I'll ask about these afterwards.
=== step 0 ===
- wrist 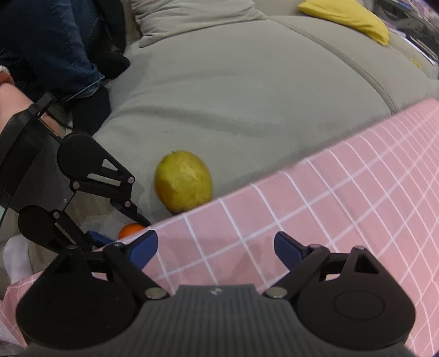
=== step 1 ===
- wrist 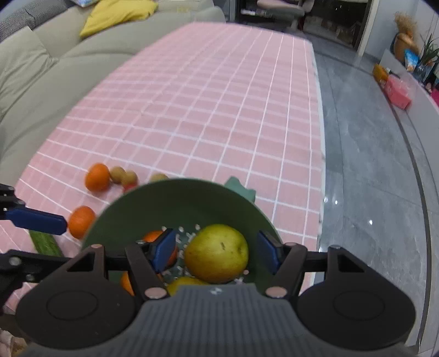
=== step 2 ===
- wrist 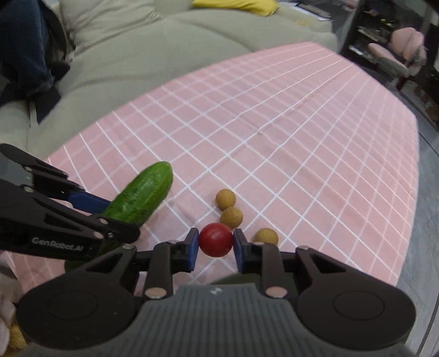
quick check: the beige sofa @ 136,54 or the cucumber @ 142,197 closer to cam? cucumber
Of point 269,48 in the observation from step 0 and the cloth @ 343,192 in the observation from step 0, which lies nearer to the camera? cloth @ 343,192 in the observation from step 0
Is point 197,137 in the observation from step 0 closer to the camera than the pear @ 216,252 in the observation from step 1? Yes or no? no
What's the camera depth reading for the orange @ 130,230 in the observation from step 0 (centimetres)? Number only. 20.4
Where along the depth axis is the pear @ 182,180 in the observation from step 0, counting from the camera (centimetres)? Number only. 20.3
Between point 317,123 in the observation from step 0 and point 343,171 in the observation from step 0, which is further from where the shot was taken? point 317,123 in the observation from step 0
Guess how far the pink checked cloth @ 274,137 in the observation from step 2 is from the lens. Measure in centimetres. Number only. 32.9
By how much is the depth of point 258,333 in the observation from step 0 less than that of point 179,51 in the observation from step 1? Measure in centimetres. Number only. 50.2
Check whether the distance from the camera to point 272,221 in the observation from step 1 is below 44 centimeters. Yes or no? yes
